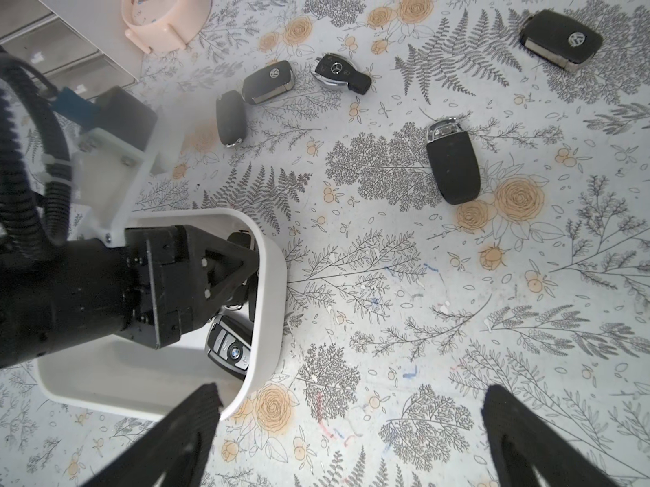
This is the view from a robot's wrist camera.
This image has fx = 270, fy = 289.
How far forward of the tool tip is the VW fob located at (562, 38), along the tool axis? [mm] 240 mm
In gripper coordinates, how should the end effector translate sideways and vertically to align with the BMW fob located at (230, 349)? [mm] 116 mm left, 113 mm down
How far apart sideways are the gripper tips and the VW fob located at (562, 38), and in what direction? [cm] 19.1 cm right
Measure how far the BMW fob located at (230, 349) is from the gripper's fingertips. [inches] 8.2 in
